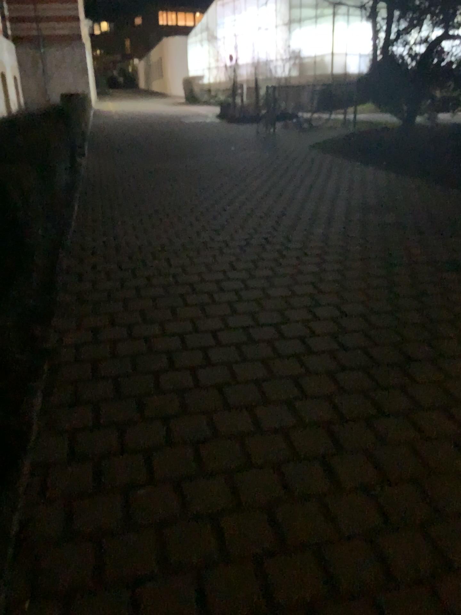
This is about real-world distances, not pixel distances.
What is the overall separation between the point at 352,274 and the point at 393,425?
74.7 inches

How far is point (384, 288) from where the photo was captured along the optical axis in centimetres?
376

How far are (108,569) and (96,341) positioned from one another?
5.11ft

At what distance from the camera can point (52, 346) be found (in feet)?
9.61

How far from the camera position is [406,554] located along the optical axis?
170 centimetres

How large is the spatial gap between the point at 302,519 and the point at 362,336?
58.7 inches

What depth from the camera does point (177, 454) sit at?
2127 mm

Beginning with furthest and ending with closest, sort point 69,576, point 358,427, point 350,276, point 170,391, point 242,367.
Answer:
1. point 350,276
2. point 242,367
3. point 170,391
4. point 358,427
5. point 69,576

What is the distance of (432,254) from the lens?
4.51 meters

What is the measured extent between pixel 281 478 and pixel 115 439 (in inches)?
28.5

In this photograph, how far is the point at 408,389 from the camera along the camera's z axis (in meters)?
2.58

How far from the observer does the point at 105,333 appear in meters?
3.09

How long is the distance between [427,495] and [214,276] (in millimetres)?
2417

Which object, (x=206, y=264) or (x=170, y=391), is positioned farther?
(x=206, y=264)

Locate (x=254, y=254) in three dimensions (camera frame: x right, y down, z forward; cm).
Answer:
(22, -40, 446)

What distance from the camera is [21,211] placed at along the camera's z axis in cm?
333

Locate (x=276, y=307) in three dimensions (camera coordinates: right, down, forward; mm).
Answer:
(314, 45, 3471)

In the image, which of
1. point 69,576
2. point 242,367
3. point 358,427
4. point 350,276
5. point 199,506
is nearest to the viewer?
point 69,576

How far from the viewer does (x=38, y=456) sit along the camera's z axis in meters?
2.10

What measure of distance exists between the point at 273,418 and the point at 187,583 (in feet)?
2.97

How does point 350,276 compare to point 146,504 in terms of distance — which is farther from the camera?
point 350,276

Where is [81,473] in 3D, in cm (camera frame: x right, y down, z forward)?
(-58, 67, 201)

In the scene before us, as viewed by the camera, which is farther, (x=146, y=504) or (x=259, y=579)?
(x=146, y=504)
